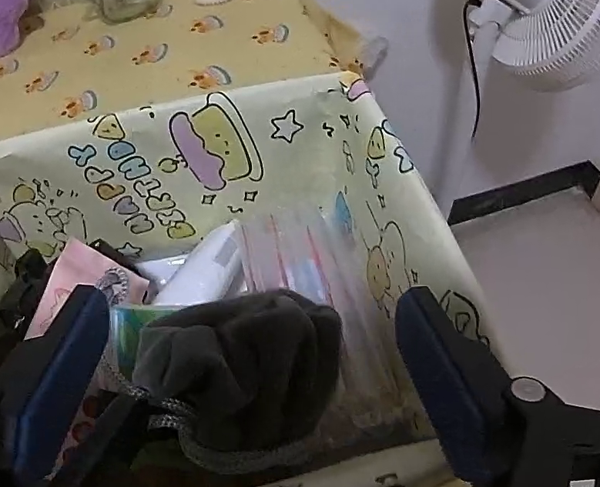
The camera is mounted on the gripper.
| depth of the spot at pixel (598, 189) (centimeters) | 114.6 |
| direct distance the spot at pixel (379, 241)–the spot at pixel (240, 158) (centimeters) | 6.9 |
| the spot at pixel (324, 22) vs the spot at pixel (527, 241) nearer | spot at pixel (324, 22) |
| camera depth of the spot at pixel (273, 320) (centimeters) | 11.9 |
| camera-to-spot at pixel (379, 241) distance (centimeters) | 16.9 |
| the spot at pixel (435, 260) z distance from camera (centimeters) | 13.2 |
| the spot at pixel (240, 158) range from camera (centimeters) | 19.6 |
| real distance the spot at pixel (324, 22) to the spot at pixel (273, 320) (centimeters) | 61.2 |
